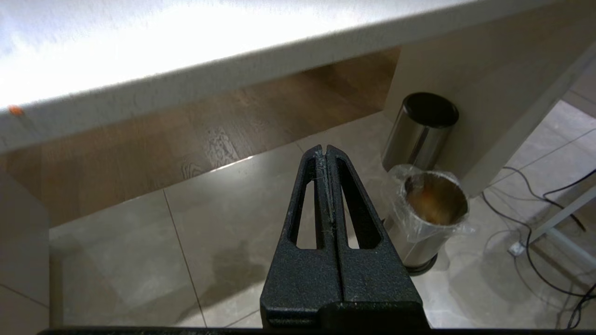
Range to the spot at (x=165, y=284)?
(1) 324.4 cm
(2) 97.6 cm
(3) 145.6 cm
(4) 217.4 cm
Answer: 2
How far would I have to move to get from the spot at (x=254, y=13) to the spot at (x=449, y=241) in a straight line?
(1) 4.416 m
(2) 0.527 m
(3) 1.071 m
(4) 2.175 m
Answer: 3
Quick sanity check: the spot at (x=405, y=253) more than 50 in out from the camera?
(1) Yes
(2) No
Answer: 2
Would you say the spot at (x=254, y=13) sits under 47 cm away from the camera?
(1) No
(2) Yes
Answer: 2
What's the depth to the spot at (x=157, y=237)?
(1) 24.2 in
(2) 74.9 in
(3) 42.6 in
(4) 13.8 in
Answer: 3
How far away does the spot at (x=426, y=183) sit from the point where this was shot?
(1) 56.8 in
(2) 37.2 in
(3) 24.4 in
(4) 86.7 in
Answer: 2
